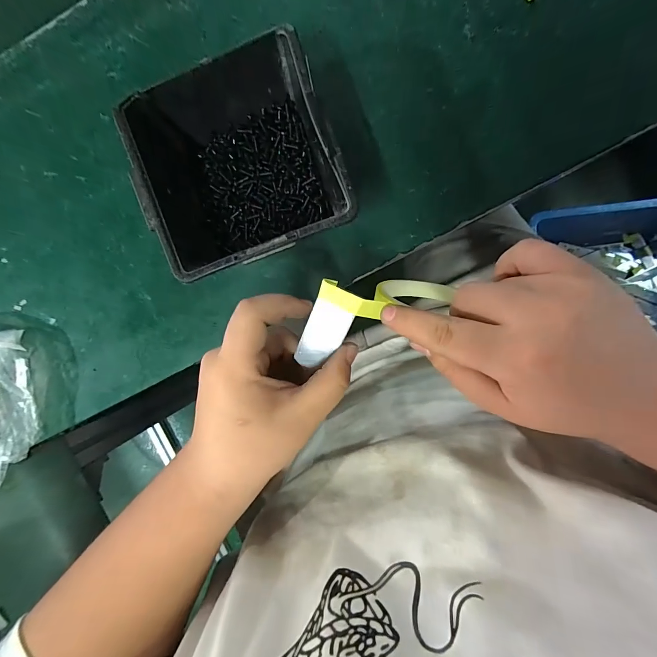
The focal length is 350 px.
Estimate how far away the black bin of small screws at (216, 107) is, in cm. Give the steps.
Endpoints: (196, 66), (269, 255)
Real span ≈ 13.7 cm
Apparent span = √((269 − 196)² + (255 − 66)²) = 203 px
Depth = focal length × real span ÷ apparent span = 350 × 13.7 ÷ 203 = 23.6 cm
